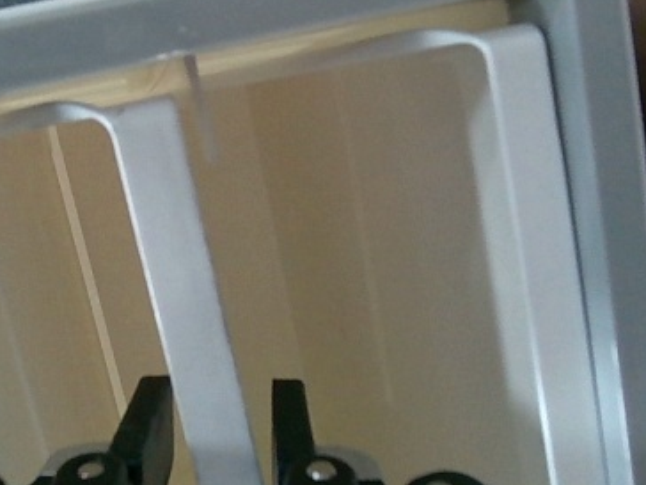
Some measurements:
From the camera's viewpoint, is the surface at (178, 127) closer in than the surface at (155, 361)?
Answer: yes
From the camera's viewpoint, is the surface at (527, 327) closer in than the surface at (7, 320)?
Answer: yes
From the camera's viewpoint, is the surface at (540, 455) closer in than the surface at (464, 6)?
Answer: no
